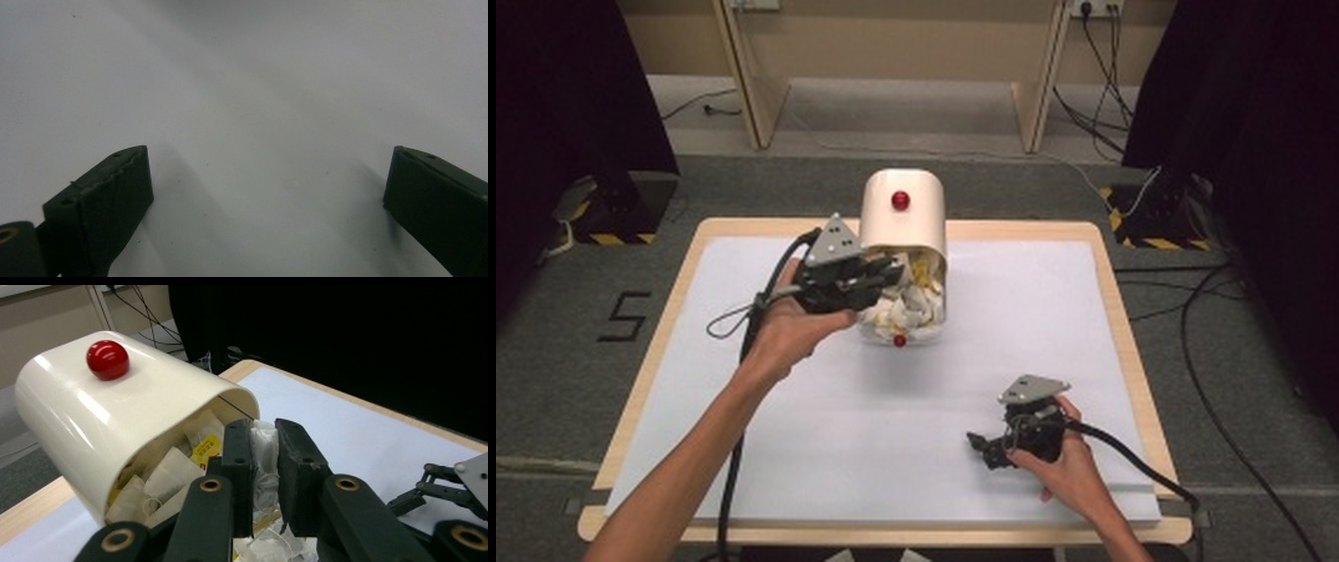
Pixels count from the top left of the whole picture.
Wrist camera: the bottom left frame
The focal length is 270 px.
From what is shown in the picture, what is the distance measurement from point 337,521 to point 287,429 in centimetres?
4.6

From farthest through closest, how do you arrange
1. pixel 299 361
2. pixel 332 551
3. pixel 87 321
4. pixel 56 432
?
pixel 87 321 → pixel 299 361 → pixel 56 432 → pixel 332 551

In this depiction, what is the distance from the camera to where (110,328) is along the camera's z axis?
1469mm

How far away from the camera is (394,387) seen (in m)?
0.803

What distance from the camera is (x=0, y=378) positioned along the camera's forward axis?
3.939 feet

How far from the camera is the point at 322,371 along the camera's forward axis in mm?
967

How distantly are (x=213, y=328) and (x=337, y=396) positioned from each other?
0.870 meters

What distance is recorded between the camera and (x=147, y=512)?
0.596 feet

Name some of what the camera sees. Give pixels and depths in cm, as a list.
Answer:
- red knob (107, 360): 16.9 cm
- white tea bag (264, 460): 10.1 cm

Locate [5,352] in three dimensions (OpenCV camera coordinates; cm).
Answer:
(-105.9, -31.3, 117.5)

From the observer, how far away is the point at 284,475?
91 mm

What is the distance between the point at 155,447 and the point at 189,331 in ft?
4.199

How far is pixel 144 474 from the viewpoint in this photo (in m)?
0.212

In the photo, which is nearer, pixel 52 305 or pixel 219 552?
pixel 219 552

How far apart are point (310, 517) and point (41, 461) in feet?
5.285

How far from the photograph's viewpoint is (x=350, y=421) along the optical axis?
1.451ft

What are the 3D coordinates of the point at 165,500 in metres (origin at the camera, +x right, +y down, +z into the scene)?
(-0.055, 0.053, 0.188)

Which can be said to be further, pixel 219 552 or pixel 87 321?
pixel 87 321
